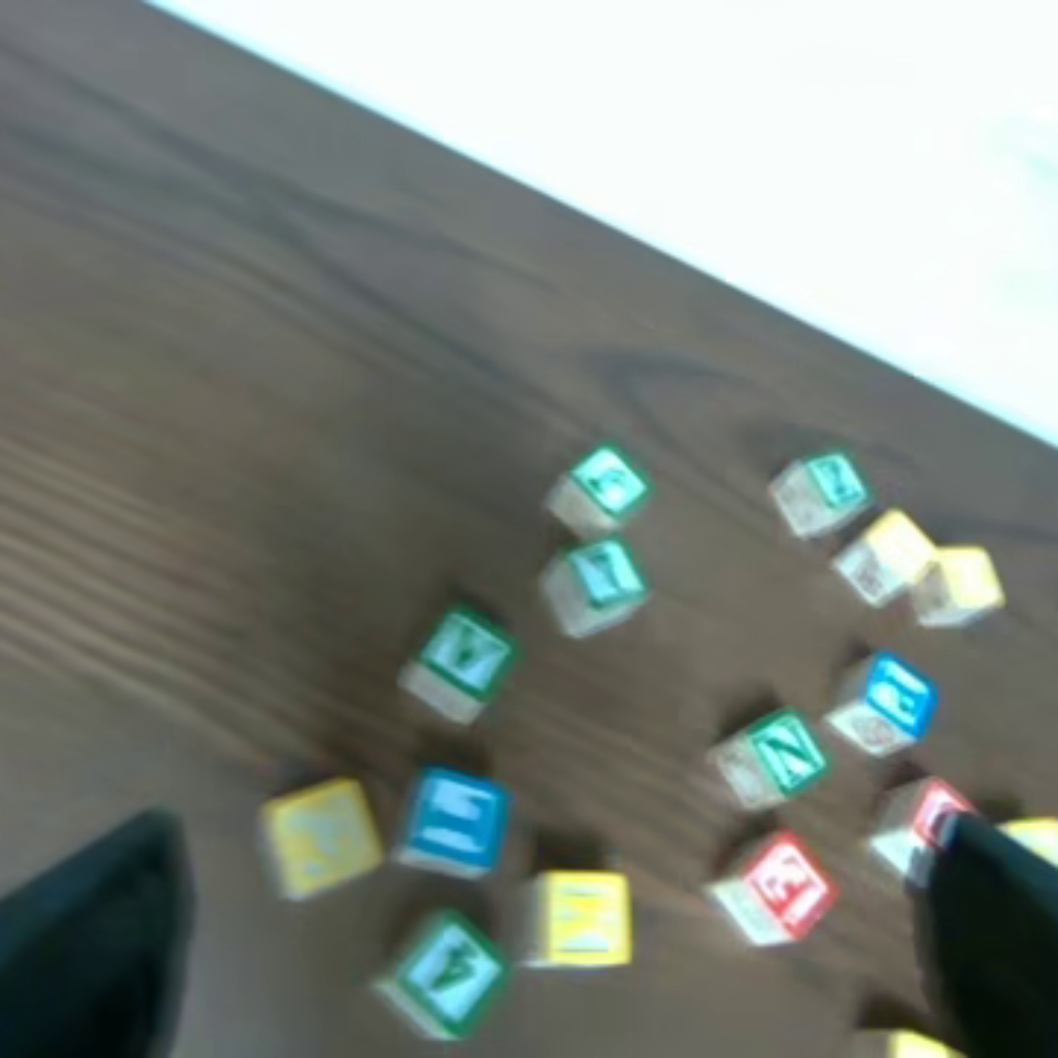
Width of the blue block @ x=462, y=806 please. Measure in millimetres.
34
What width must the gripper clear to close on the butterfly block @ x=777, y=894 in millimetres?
41
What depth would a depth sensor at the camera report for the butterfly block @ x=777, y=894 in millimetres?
362
